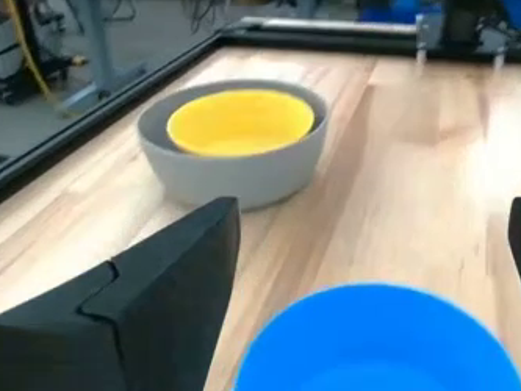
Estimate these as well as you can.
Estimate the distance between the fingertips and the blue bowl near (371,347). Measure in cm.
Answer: 18.0
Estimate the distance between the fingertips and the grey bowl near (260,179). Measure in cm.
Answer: 27.1
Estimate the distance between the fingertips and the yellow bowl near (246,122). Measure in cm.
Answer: 38.2
